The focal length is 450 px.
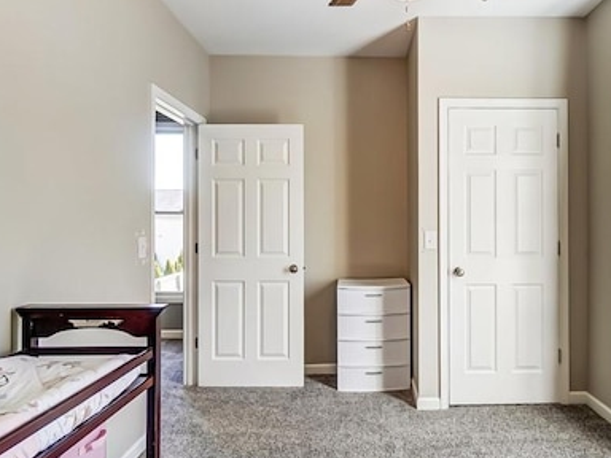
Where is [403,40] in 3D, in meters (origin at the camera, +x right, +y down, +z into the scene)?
(0.74, -1.40, 3.31)

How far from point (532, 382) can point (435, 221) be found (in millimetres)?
1254

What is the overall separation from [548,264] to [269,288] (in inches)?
78.1

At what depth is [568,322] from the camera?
110 inches

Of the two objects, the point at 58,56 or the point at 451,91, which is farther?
the point at 451,91

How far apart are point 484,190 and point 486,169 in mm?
136

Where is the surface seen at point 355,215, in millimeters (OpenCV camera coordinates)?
(429, -110, 3686)

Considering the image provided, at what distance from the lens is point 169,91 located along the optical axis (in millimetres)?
3001

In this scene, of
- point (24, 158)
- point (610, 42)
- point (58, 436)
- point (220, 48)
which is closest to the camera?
point (58, 436)

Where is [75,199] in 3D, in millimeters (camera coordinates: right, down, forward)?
(-934, -122, 2069)

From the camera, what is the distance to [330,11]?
2880mm

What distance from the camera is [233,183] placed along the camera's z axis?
3.52 metres

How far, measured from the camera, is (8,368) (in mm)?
1441

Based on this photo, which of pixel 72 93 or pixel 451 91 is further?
pixel 451 91

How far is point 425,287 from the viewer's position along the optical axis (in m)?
2.91

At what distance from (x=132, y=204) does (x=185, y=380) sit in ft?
5.41

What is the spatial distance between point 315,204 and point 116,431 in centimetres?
207

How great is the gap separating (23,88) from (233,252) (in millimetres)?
1935

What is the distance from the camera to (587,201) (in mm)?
2751

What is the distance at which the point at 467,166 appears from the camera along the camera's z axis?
2874mm

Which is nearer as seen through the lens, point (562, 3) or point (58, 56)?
point (58, 56)

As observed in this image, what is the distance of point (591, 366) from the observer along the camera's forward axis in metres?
2.73

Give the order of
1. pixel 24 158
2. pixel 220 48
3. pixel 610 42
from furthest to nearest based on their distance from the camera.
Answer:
1. pixel 220 48
2. pixel 610 42
3. pixel 24 158
